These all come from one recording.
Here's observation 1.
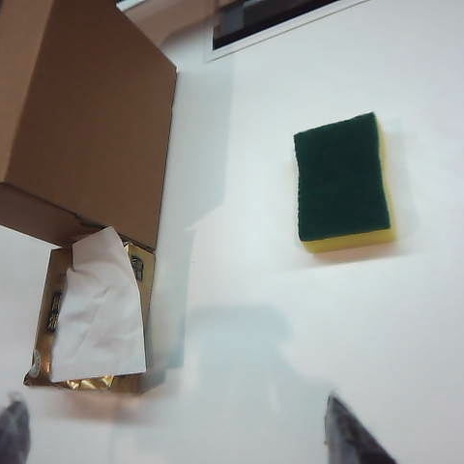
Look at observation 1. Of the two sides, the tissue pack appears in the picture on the left.
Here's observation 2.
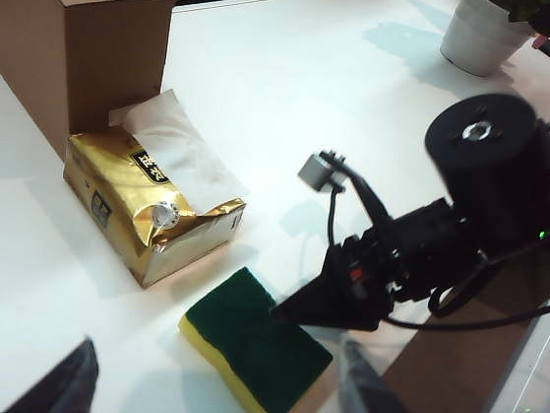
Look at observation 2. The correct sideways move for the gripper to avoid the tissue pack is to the right.
